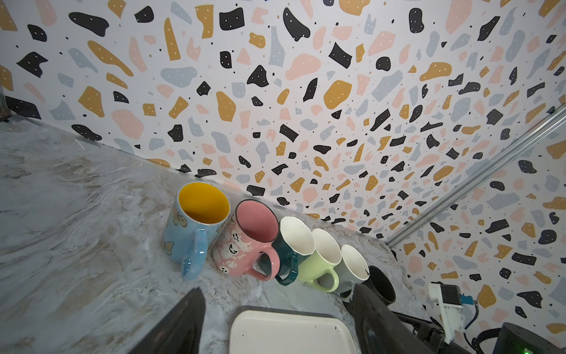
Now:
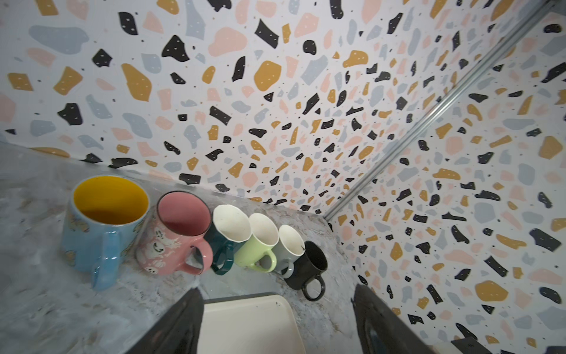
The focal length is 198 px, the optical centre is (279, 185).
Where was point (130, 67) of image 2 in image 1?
[222, 94]
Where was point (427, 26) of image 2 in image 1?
[534, 27]
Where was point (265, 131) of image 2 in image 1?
[330, 148]
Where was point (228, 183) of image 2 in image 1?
[289, 197]
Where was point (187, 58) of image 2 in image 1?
[267, 84]
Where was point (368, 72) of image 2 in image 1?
[451, 84]
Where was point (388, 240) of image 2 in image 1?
[474, 280]
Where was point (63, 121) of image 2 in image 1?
[170, 138]
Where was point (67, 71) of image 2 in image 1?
[179, 100]
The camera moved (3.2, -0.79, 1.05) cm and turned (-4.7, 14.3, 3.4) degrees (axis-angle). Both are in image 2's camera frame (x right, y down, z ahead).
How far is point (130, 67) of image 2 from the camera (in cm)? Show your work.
Same point in image 1: (222, 94)
Lens distortion: small, but non-square pixels can throw off triangulation
Depth by eye ~ 34.8 cm
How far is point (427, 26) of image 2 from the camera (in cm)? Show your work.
Same point in image 1: (534, 27)
Lens distortion: small, but non-square pixels can throw off triangulation
Depth by eye ~ 52.1 cm
